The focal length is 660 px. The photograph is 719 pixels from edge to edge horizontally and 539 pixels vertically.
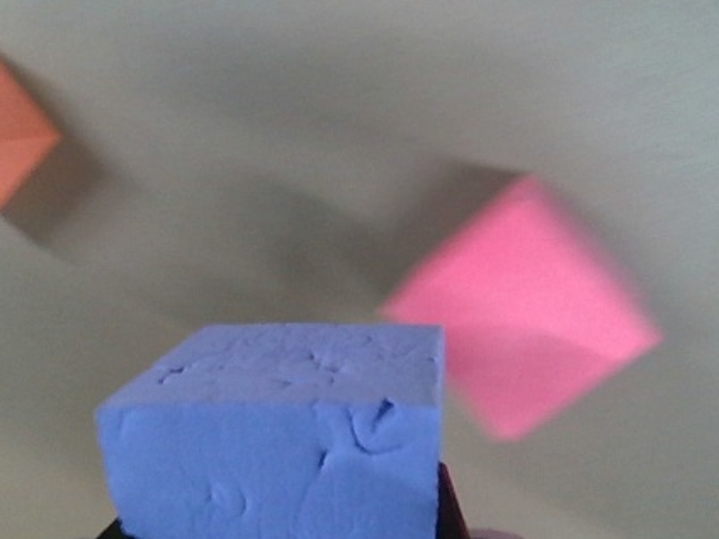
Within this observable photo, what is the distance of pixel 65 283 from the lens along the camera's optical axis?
32.0 centimetres

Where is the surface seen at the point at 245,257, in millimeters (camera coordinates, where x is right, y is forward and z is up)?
(-51, 292, 5)

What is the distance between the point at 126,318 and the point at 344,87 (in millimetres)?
154

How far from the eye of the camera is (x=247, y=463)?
12.3cm

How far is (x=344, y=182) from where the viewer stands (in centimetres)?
27.1

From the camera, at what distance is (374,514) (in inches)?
4.86

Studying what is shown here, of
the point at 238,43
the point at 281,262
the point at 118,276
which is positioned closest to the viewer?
the point at 238,43

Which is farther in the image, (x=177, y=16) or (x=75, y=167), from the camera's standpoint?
(x=75, y=167)

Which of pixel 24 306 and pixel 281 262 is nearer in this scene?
pixel 281 262

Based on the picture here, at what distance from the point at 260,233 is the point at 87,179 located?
89 millimetres

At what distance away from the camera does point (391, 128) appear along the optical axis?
0.26 m

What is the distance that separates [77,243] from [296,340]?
19.4 cm

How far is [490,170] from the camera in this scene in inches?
10.07

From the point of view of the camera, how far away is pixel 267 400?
122 mm

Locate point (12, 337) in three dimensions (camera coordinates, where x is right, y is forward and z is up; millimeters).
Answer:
(-181, 337, -35)

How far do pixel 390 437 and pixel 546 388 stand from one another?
106mm

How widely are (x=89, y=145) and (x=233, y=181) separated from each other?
0.241 feet

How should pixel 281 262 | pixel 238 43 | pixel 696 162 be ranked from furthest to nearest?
pixel 281 262, pixel 238 43, pixel 696 162

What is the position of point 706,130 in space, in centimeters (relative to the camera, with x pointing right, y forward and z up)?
(12.3, 23.3, 5.0)

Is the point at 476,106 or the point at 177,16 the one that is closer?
the point at 476,106

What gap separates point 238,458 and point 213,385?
0.64 inches

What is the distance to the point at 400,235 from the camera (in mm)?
271

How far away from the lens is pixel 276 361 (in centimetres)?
14.7
